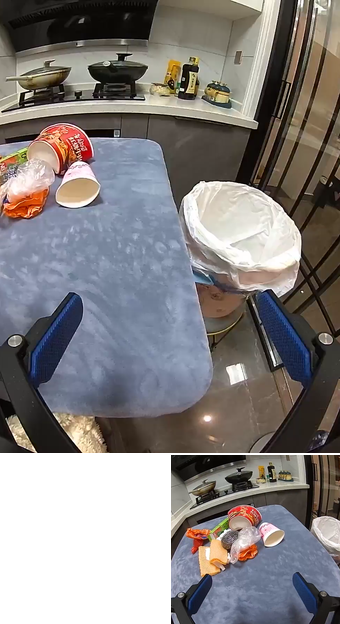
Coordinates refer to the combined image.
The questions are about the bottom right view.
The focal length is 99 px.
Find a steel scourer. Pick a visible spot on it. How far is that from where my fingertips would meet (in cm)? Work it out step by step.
Where the fingertips would meet: pixel (251, 570), depth ≈ 13.1 cm
Steel scourer: pixel (229, 539), depth ≈ 32.8 cm
Ahead = object depth − fingertip depth = 32.8 − 13.1 = 19.7 cm
Right of the fingertips ≈ -7.4 cm
Down from the fingertips ≈ -5.3 cm
Straight-line distance = √(ahead² + right² + down²) = √(19.7² + (-7.4)² + (-5.3)²) = 21.7 cm
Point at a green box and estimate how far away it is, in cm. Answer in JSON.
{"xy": [219, 528], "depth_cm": 42.9}
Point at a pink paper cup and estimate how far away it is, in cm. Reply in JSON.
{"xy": [271, 535], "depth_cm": 32.0}
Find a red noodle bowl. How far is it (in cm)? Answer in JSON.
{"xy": [244, 516], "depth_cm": 36.7}
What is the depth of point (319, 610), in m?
0.05
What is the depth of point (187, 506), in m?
1.01
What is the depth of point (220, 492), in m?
1.06
